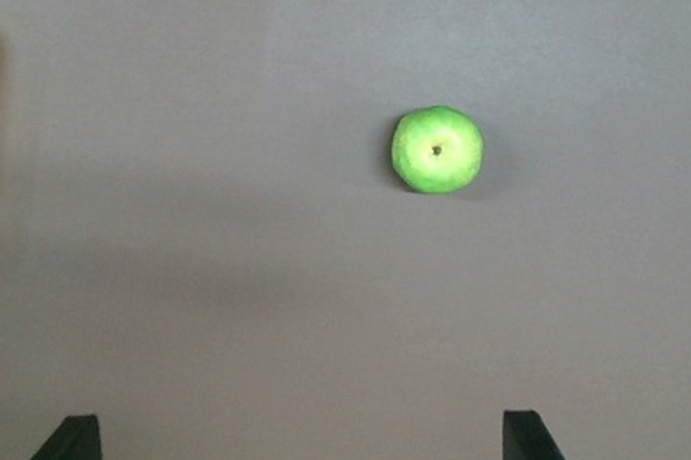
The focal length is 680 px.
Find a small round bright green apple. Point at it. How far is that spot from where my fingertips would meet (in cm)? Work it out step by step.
Where the fingertips would meet: at (302, 425), depth ~ 16.4 cm
Small round bright green apple: at (436, 143), depth ~ 56.5 cm
Ahead = object depth - fingertip depth = 56.5 - 16.4 = 40.1 cm
Right of the fingertips ~ 8.4 cm
Down from the fingertips ~ -8.8 cm
Total distance = sqrt(ahead**2 + right**2 + down**2) = sqrt(40.1**2 + 8.4**2 + (-8.8)**2) = 41.9 cm
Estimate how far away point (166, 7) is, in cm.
61.6
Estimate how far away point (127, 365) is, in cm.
65.4
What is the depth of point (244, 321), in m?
0.649
